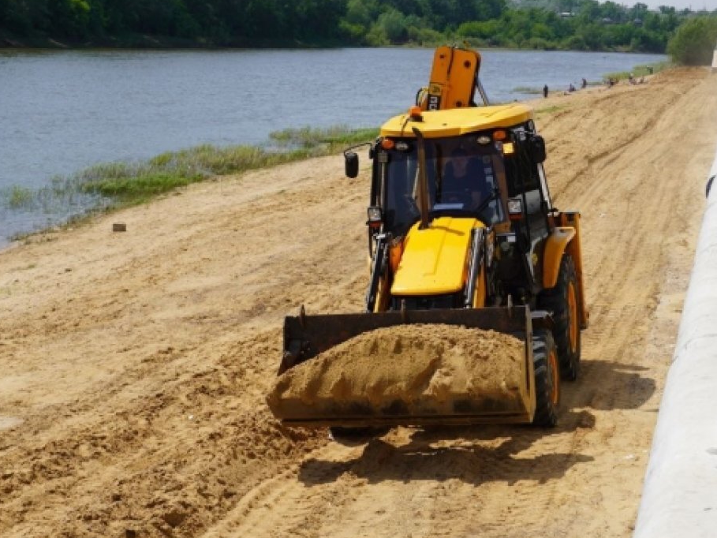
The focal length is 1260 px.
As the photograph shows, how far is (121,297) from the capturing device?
48.9 ft

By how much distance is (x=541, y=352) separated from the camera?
8.36 meters

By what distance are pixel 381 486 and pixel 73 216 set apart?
16919 mm

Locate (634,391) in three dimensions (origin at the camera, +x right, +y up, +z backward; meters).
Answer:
(2.23, -0.99, -10.17)

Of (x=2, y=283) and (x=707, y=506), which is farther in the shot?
(x=2, y=283)

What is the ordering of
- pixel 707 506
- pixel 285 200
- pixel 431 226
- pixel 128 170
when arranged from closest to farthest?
pixel 707 506, pixel 431 226, pixel 285 200, pixel 128 170

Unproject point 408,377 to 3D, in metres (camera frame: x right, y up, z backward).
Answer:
(0.31, -0.67, -7.75)

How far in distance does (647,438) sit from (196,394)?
11.9ft

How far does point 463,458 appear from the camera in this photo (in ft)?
26.6

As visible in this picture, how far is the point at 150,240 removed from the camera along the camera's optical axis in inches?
774

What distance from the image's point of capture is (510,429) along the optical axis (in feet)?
28.9

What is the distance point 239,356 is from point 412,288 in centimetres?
323

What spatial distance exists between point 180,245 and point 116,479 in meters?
10.9

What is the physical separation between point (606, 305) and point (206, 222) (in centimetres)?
932

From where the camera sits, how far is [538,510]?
23.4 ft

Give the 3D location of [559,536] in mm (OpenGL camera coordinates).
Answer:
(1066, -1416, -6676)

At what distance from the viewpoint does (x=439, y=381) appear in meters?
7.67

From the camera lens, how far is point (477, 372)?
25.2ft

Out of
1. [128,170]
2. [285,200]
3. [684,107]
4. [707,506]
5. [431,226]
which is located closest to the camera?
[707,506]

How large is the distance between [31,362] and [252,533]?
17.3 ft

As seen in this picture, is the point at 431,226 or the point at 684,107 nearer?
the point at 431,226

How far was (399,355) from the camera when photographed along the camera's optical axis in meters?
7.86

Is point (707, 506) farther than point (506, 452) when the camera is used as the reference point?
No
